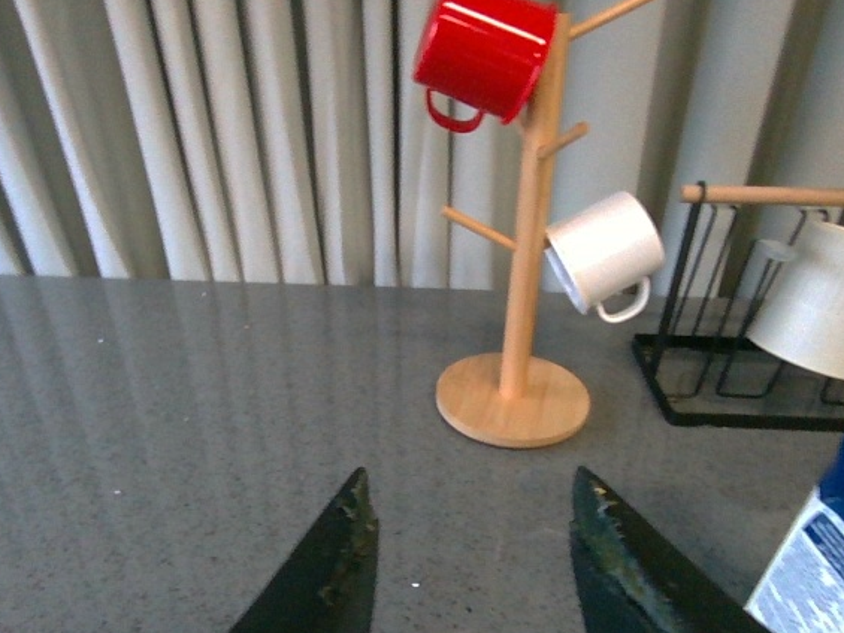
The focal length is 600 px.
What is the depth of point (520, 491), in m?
0.414
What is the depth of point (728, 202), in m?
0.445
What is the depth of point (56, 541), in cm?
37.1
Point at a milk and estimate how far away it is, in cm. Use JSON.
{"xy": [826, 574], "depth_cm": 24.7}
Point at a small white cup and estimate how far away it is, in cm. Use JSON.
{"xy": [605, 253], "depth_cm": 41.2}
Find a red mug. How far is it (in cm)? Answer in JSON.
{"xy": [484, 51], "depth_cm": 33.2}
